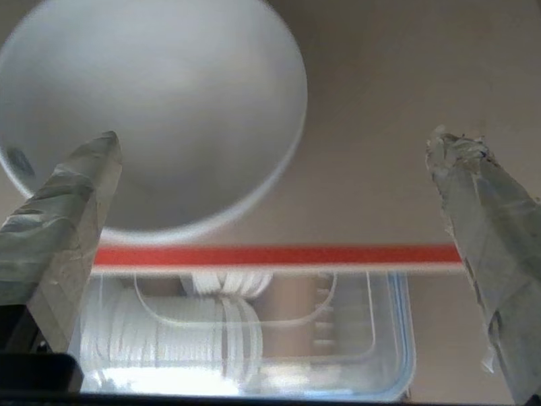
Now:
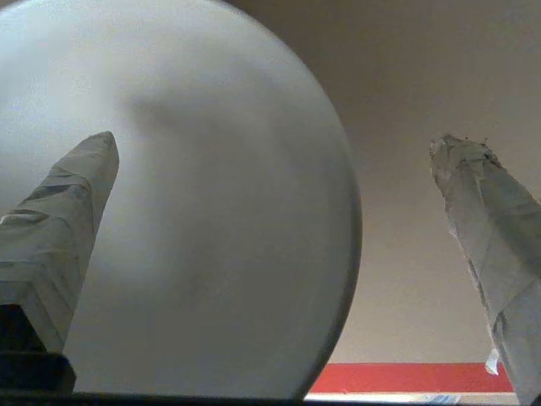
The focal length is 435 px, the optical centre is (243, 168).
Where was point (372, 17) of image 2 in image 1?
[319, 31]
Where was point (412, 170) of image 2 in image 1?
[348, 125]
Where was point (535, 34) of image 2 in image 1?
[426, 45]
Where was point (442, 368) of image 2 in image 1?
[373, 254]
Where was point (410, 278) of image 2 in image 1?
[349, 193]
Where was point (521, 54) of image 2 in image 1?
[418, 56]
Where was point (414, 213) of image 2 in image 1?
[350, 151]
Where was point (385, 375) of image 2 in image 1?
[333, 259]
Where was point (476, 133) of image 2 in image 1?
[391, 102]
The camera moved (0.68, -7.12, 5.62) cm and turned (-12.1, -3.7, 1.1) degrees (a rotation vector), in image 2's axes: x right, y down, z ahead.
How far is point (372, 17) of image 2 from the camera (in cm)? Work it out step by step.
Match in image 1: (319, 31)
Lens distortion: small
Corrected for the turn = (319, 31) rotated by (12.1, 3.7, -1.1) degrees = (353, -84)
Parallax in y = -84 - 17 = -101 px
Pixels from centre = -84 - 168 = -252 px
Depth = (focal length * move down - pixels from centre * move ahead) / parallax = (435 * (-7.12) - (-252) * 5.62) / (-101) = (-3097.2 - (-1416.24)) / (-101) = -1680.96 / (-101) = 16.6 cm
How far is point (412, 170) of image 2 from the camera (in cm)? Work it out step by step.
Match in image 1: (348, 125)
Lens distortion: small
Corrected for the turn = (348, 125) rotated by (12.1, 3.7, -1.1) degrees = (382, 25)
Parallax in y = 25 - 170 = -145 px
Pixels from centre = 25 - 168 = -143 px
Depth = (focal length * move down - pixels from centre * move ahead) / parallax = (435 * (-7.12) - (-143) * 5.62) / (-145) = (-3097.2 - (-803.66)) / (-145) = -2293.54 / (-145) = 15.8 cm
